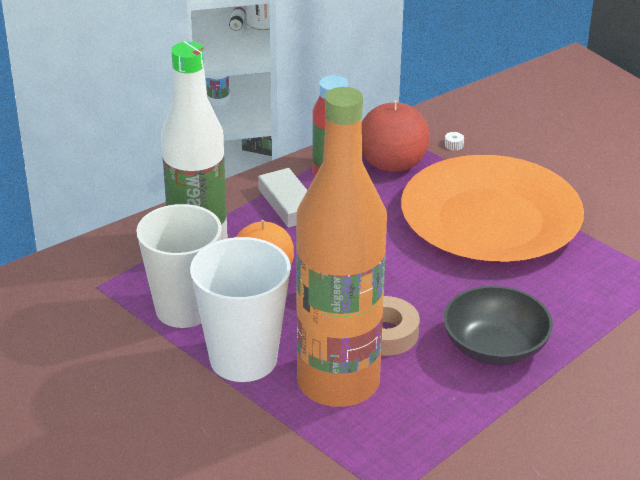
So how far is the bottle seen at <193, 139> from the bowl seen at <497, 324>?
(1) 0.16 metres (2) 0.03 metres (3) 0.07 metres (4) 0.34 metres

4

How far off is the bottle seen at <193, 139> from whoever took this picture?
(1) 1.37 metres (2) 0.91 metres

1

distance from the point at <258, 163> to the point at <112, 70>?
(1) 0.99 metres (2) 0.52 metres

2

What's the z-distance of the plate seen at <492, 208> from the camera?
(1) 1.53 metres (2) 4.43 metres (3) 2.61 metres

1

Guess how far the point at <112, 70> is from the lens.
(1) 1.37 metres (2) 2.52 metres

2

